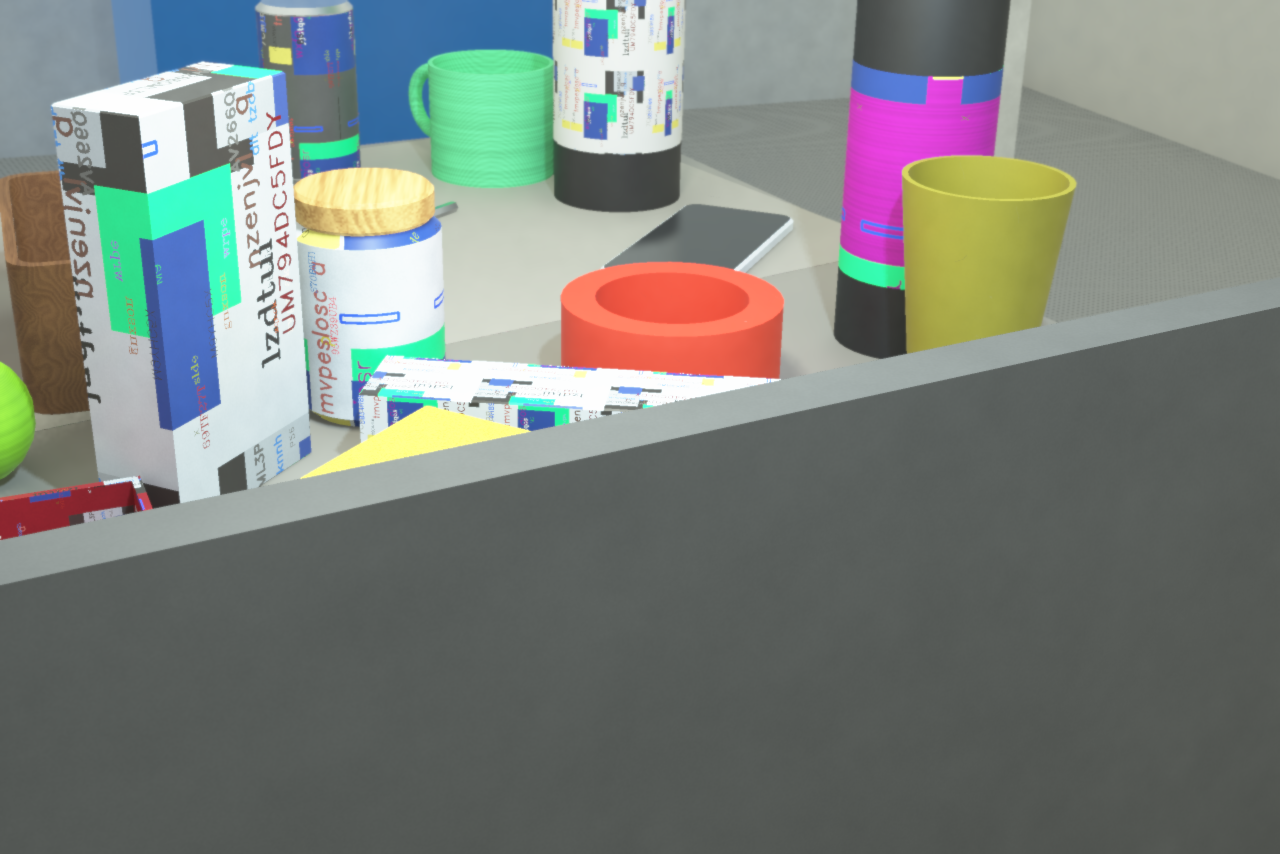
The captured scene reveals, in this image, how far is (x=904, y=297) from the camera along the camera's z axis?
844mm

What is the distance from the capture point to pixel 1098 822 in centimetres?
55.3

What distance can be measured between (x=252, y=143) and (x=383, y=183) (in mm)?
103

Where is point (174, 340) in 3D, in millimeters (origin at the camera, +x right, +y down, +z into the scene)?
(-182, -34, 636)

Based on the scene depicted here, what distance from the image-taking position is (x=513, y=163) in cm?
114.5

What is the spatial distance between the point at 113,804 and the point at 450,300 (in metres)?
0.591

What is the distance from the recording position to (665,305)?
0.842 metres

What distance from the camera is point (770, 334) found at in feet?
2.551

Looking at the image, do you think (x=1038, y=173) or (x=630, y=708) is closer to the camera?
(x=630, y=708)

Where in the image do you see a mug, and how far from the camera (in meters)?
(487,117), 1.128 meters

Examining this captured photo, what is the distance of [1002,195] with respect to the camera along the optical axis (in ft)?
2.665

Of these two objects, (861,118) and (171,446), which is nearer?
(171,446)

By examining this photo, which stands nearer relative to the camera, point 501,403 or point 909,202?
point 501,403

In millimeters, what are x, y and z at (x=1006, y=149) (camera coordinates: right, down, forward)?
(533, -403, 2369)

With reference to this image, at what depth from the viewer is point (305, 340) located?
29.80 inches

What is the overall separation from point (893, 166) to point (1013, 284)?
9.9cm

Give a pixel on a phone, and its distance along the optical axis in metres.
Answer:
[709,238], 1.021 metres

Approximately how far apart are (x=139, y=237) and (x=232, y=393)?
8.6cm

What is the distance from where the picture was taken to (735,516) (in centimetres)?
42.1
